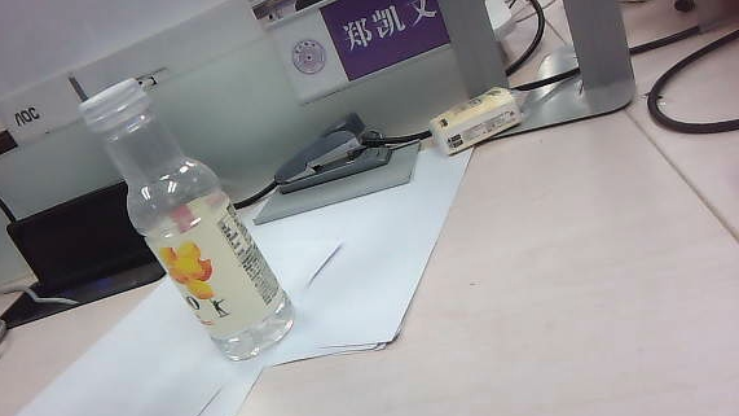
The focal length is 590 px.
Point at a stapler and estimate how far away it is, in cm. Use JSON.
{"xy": [338, 156], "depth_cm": 64.1}
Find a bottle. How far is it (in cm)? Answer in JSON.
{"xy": [179, 208], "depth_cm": 37.6}
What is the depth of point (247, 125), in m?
0.685
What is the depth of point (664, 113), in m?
0.473
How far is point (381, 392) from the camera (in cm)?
34.1
